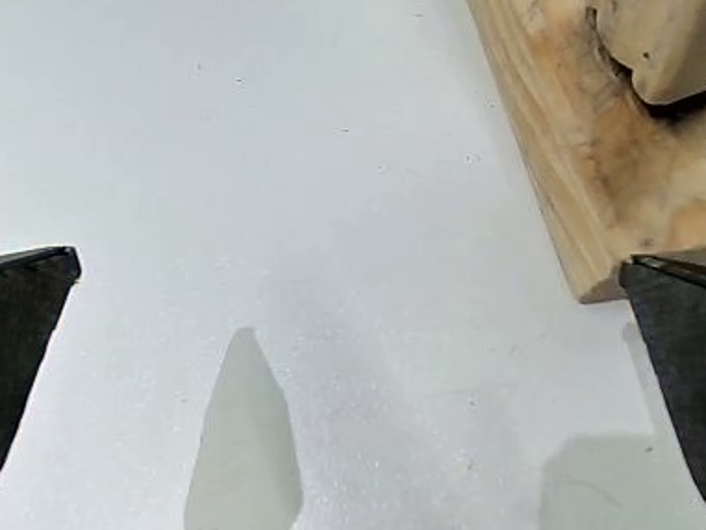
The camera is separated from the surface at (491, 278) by 12.8 cm.
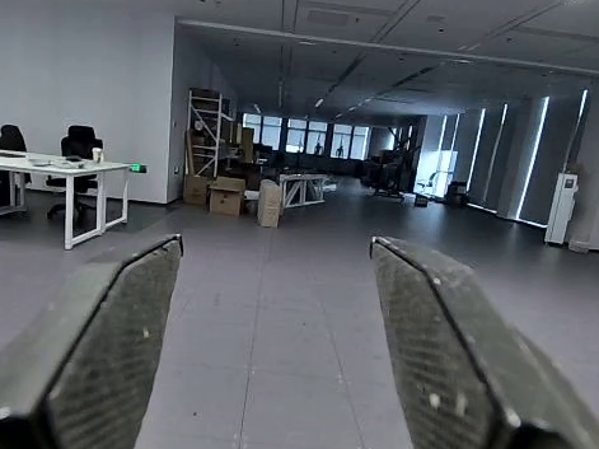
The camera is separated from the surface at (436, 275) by 7.1 cm.
